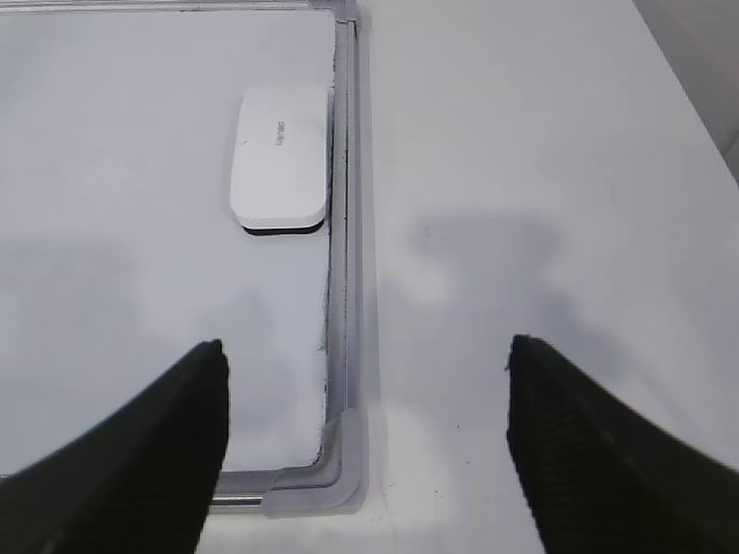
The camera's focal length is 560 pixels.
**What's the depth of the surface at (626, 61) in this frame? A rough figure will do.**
Approximately 0.50 meters.

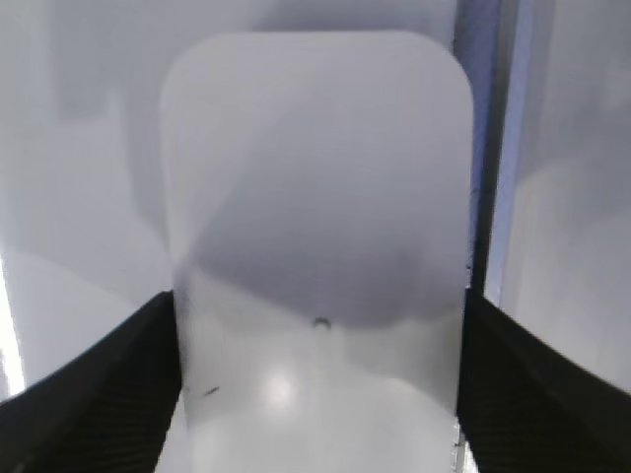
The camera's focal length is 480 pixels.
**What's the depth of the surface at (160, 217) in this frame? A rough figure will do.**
Approximately 0.14 meters.

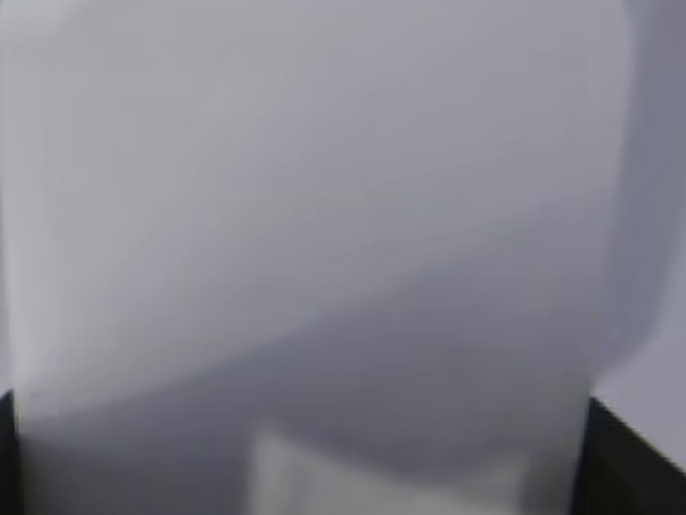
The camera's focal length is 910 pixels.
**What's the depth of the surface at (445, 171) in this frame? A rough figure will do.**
Approximately 0.09 meters.

